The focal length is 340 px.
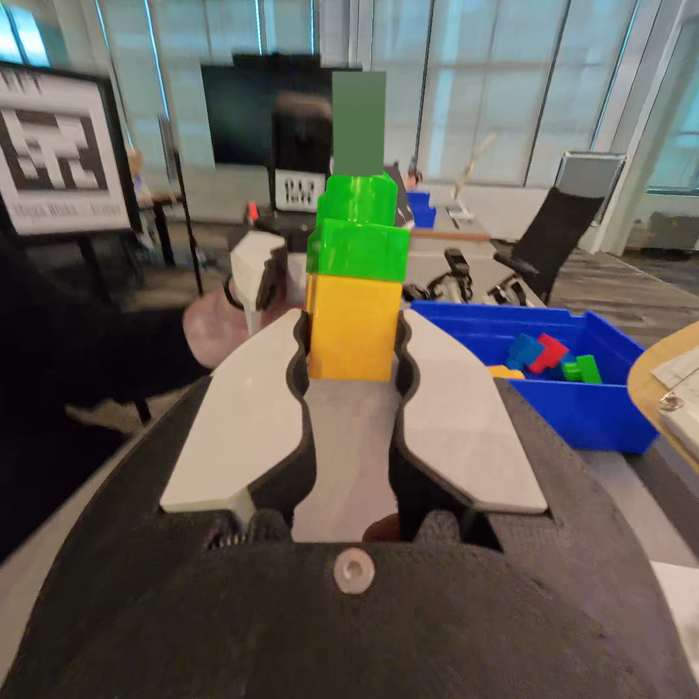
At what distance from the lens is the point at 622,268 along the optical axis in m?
3.887

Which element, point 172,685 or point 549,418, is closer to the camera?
point 172,685

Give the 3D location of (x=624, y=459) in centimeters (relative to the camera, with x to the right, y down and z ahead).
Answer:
(32.0, 12.6, 39.7)

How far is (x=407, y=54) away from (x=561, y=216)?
4.261m

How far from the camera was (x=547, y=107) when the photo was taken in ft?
13.465

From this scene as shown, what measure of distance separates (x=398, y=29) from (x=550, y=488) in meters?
5.515

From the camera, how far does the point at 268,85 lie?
331.7cm

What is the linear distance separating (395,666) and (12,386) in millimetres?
437

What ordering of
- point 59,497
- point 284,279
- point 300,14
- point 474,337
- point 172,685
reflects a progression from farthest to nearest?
point 300,14, point 474,337, point 59,497, point 284,279, point 172,685

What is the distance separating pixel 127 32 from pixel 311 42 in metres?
2.418

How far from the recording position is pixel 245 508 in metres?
0.066

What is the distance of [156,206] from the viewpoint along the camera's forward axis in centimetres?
270.5

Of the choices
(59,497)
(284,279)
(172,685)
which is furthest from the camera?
(59,497)

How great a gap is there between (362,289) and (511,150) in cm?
548.7

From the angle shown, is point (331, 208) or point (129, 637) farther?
point (331, 208)

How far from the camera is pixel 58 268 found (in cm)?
146.0

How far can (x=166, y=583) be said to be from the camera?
0.166 feet

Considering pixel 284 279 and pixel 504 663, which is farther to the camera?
pixel 284 279

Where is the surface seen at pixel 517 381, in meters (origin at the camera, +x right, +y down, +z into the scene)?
(0.176, 0.032, 0.354)

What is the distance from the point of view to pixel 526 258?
1.340 m

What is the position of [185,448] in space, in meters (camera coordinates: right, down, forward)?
(-0.035, 0.021, 0.074)

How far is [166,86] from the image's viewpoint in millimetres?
4437
